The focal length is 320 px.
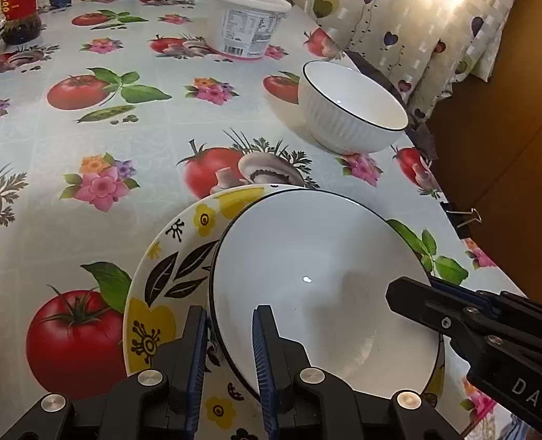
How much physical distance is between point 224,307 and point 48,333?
0.111 meters

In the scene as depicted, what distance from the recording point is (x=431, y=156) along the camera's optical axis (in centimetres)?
73.7

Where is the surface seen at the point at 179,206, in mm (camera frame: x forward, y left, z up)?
(220, 65, 10)

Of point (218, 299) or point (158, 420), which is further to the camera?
point (218, 299)

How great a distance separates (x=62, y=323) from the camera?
0.478 feet

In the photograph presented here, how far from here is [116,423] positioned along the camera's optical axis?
55mm

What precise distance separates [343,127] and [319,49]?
0.882ft

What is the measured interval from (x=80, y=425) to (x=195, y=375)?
0.115 ft

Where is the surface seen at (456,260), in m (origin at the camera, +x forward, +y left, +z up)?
(0.291, -0.196, -0.039)

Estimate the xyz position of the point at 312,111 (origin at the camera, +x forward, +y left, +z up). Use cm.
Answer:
(28.0, -4.0, 9.9)

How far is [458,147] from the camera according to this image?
2.907 feet

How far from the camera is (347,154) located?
319mm

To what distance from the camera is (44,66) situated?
0.276 metres

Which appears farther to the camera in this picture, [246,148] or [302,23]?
[302,23]

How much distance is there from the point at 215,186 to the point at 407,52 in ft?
2.777

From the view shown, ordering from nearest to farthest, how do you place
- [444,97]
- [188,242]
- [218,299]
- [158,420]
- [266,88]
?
[158,420] < [218,299] < [188,242] < [266,88] < [444,97]

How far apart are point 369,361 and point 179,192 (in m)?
0.172

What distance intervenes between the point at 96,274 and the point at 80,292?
1.5 centimetres

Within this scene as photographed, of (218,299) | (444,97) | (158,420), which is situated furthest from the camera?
(444,97)

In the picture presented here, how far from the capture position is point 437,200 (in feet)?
1.125

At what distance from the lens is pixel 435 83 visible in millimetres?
806

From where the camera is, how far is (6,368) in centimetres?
11.6

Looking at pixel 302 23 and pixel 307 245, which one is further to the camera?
pixel 302 23
